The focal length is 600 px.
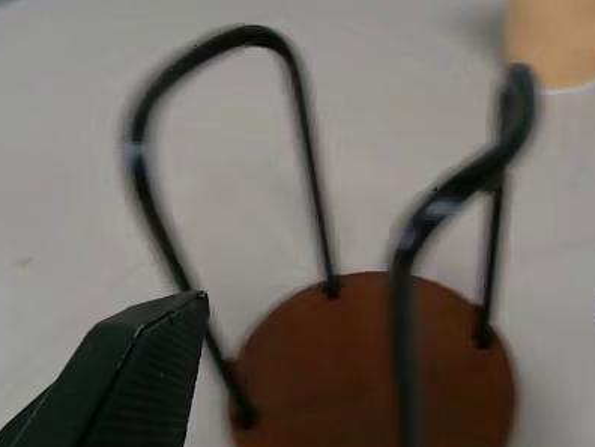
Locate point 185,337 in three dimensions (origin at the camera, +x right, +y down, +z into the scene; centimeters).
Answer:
(-1.7, 1.8, 9.3)

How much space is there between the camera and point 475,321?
0.220 m

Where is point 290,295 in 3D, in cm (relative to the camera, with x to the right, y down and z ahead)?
(-0.3, 3.1, 25.0)

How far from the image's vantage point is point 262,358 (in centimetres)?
22.9

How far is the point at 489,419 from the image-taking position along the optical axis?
0.627 feet

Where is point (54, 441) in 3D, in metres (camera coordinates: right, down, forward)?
(-0.025, 0.023, 0.062)

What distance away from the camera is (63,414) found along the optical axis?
2.55 inches

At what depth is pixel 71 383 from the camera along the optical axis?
7.0 cm

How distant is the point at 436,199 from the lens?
0.109 metres

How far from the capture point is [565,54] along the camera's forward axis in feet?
1.064

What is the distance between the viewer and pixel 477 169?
0.110 m

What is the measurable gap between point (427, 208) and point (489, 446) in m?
0.112

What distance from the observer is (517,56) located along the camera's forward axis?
1.107ft
